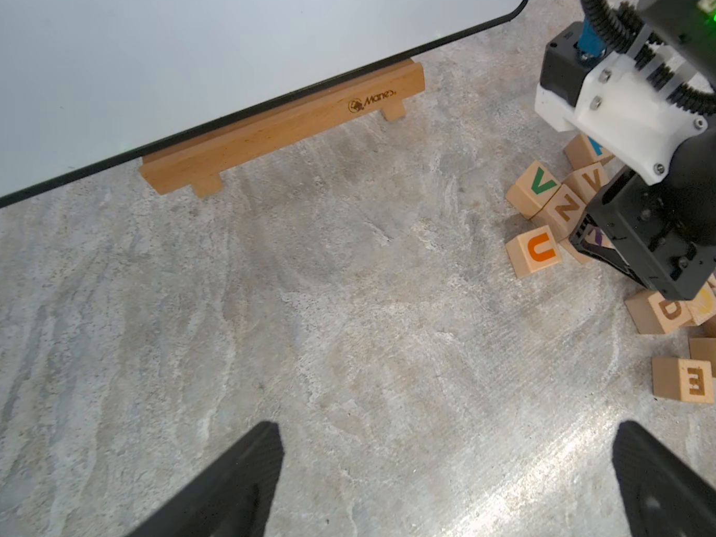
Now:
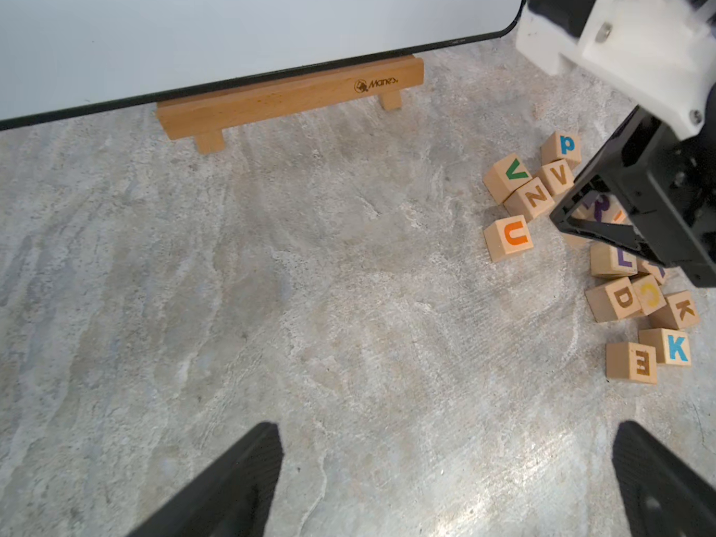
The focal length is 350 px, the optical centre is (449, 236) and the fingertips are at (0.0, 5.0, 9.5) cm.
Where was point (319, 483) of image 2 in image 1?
[350, 534]
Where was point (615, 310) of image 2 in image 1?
[660, 323]
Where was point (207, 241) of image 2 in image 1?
[214, 290]
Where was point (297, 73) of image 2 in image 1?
[286, 100]
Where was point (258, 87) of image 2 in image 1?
[244, 125]
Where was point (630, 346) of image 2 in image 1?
[680, 364]
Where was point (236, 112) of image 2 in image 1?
[224, 156]
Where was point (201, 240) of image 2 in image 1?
[209, 290]
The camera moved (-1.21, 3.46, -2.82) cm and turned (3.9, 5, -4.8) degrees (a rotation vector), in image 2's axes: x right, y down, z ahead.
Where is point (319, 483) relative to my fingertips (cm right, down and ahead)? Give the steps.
In image 1: (350, 534)
Lens distortion: small
With the camera's turn undone = (350, 534) rotated by (-3.9, -5, 4.8) degrees = (280, 577)
Shift in y = 577 - 483 = 94 px
Pixels from centre = 577 - 236 = 341 px
Depth = (focal length * move down - pixels from centre * move ahead) / shift = (350 * 3.46 - 341 * (-2.82)) / 94 = (1211 - (-961.62)) / 94 = 2172.62 / 94 = 23.1 cm
Right of the camera ≈ -8.6 cm
Down from the camera ≈ 15.3 cm
Offset = (right, down, depth) - fingertips = (-8.6, 15.3, 23.1) - (0.0, 5.0, 9.5) = (-8.6, 10.3, 13.6) cm
If I closed now, would that point be between the fingertips? no
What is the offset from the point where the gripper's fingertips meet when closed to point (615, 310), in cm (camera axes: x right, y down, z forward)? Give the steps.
In image 1: (660, 323)
Lens distortion: small
With the camera's turn undone = (660, 323) rotated by (-3.9, -5, 4.8) degrees = (616, 360)
Shift in y = 360 - 310 = 50 px
Pixels from centre = 360 - 236 = 124 px
Depth = (focal length * move down - pixels from centre * move ahead) / shift = (350 * 3.46 - 124 * (-2.82)) / 50 = (1211 - (-349.68)) / 50 = 1560.68 / 50 = 31.2 cm
Right of the camera ≈ 14.8 cm
Down from the camera ≈ 6.2 cm
Offset = (right, down, depth) - fingertips = (14.8, 6.2, 31.2) - (0.0, 5.0, 9.5) = (14.8, 1.2, 21.7) cm
If I closed now, would that point be between the fingertips? no
